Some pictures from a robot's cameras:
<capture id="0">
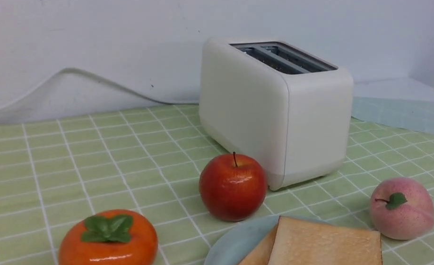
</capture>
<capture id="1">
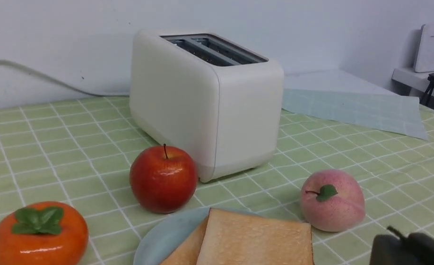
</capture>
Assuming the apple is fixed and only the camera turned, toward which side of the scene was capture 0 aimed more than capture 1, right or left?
left

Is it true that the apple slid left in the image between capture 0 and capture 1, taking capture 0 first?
yes

